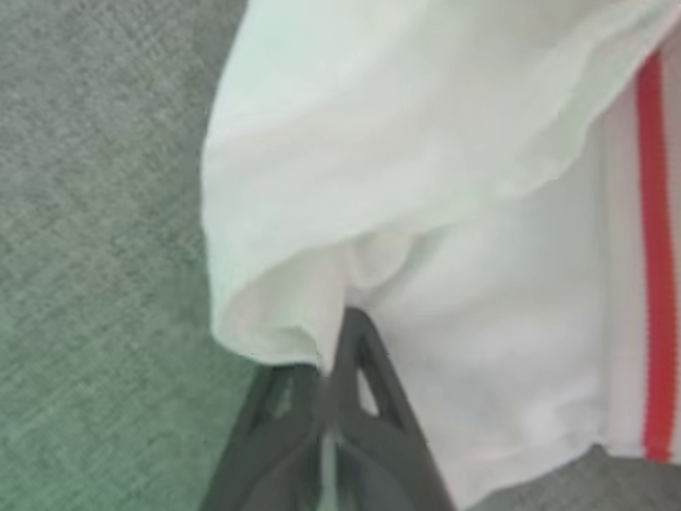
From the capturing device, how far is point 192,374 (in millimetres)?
101

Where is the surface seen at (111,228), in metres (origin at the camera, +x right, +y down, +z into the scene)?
(-0.034, -0.004, 0.100)

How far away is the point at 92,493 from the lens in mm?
100

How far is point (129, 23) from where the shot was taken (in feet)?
0.328

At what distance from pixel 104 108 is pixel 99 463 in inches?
2.06

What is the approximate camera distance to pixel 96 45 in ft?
0.326

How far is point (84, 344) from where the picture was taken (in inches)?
3.94

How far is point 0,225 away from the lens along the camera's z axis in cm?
9.8

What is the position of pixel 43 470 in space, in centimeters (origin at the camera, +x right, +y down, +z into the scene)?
(-4.3, 3.1, 9.9)

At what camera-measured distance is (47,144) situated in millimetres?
99

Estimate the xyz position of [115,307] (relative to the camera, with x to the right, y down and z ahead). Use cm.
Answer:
(-3.3, 0.8, 10.0)

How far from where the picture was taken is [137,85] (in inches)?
3.94

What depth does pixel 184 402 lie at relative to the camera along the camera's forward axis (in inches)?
3.98
